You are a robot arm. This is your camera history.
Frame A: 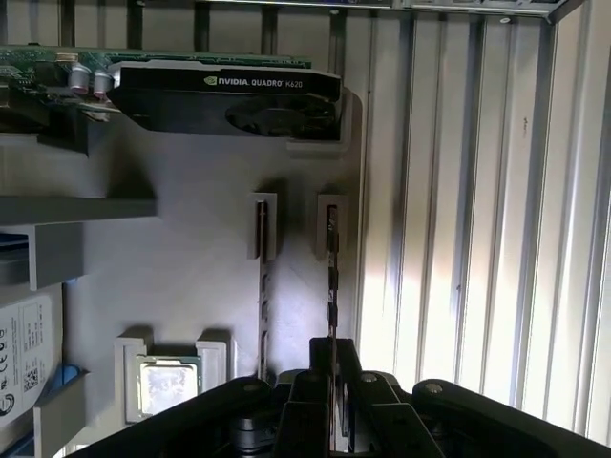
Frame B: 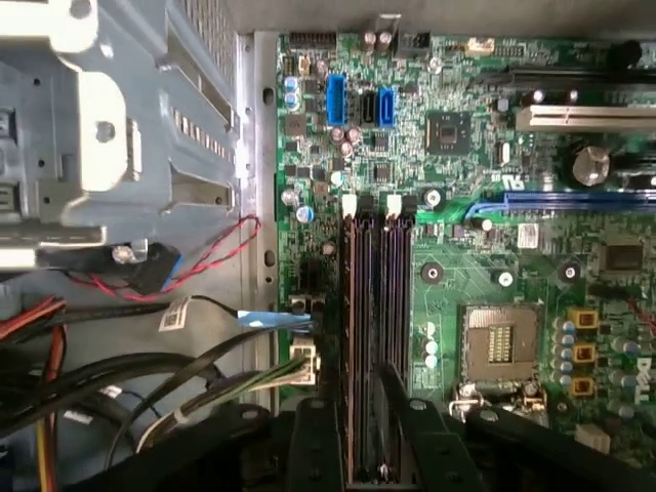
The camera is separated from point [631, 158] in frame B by 8.2 inches.
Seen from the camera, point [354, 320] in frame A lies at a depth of 8.8 inches.
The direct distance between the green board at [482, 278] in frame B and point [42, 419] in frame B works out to 8.2 inches.
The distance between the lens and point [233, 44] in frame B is 7.5 inches.
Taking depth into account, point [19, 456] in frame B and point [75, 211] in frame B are 9.2 inches apart.
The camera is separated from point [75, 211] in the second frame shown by 2.5 inches.
